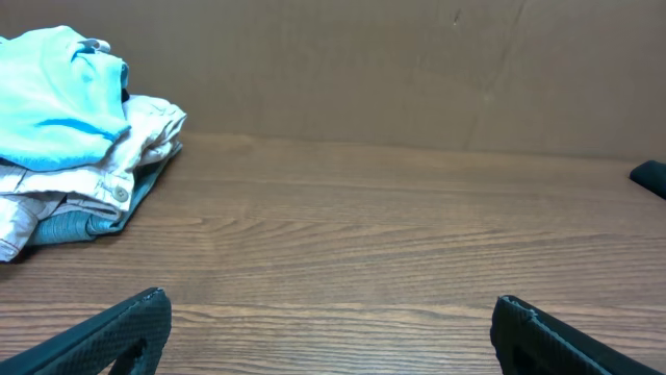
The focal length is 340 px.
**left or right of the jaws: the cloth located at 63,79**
left

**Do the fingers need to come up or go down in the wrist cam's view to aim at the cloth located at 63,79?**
up

